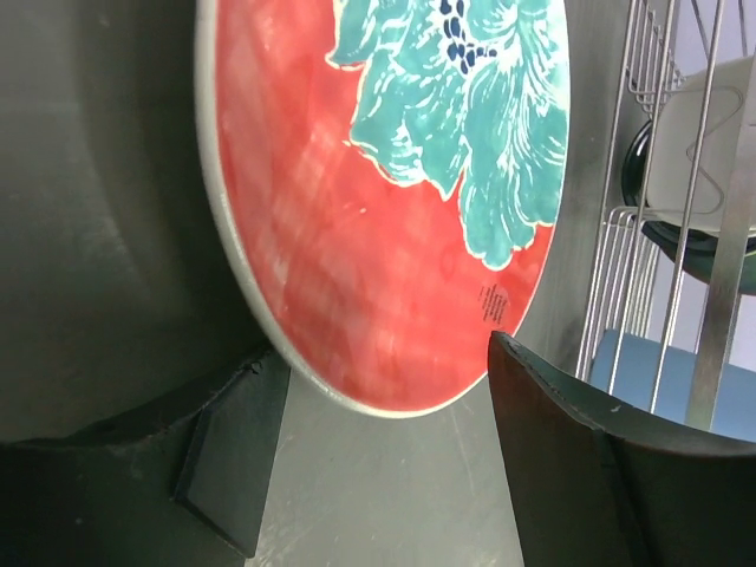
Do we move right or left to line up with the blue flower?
right

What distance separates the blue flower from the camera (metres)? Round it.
0.20 m

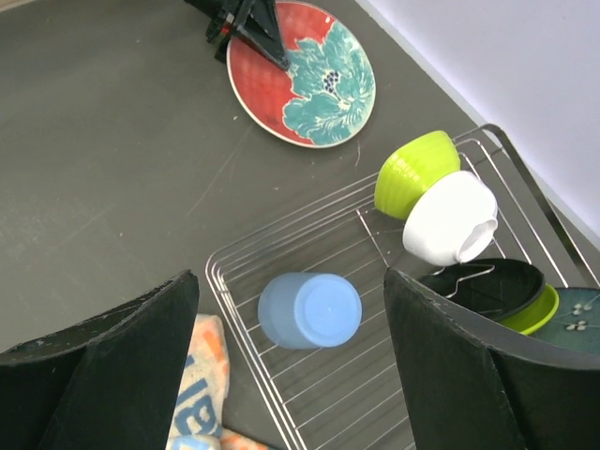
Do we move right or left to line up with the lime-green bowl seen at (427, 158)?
right

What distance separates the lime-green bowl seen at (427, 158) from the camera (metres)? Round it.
0.38 m

